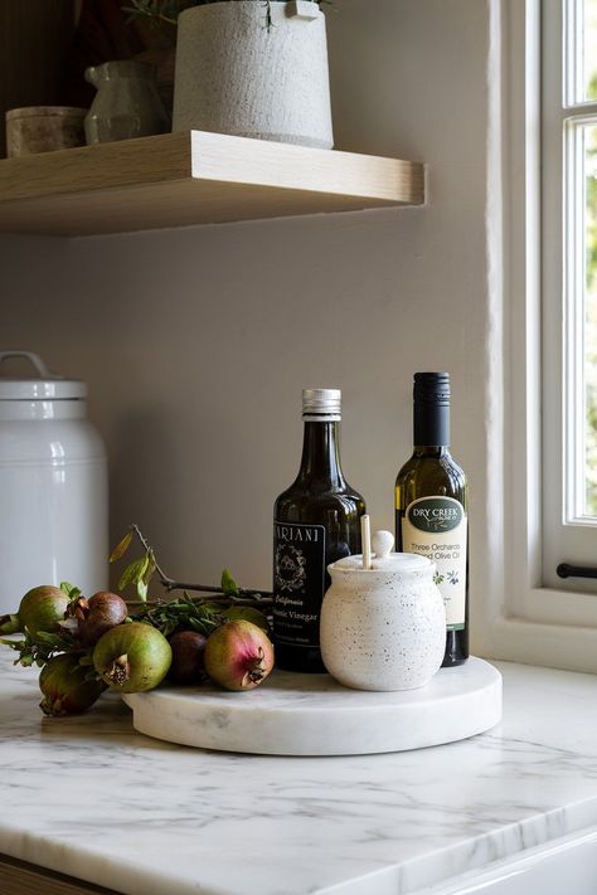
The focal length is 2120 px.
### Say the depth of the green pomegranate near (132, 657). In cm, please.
178.5

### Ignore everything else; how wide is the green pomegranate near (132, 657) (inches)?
2.6

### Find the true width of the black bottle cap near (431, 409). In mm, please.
32

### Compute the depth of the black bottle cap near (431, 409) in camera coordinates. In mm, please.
1903

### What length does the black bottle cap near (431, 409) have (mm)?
64

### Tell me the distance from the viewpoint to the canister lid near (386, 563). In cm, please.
180.5

